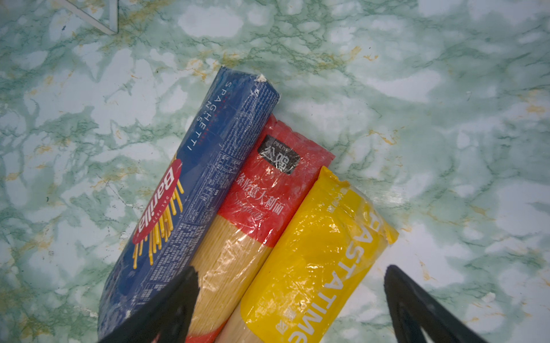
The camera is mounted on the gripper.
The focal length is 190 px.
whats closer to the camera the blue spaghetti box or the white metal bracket the blue spaghetti box
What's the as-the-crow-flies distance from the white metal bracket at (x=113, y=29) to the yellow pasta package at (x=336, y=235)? 14.1 in
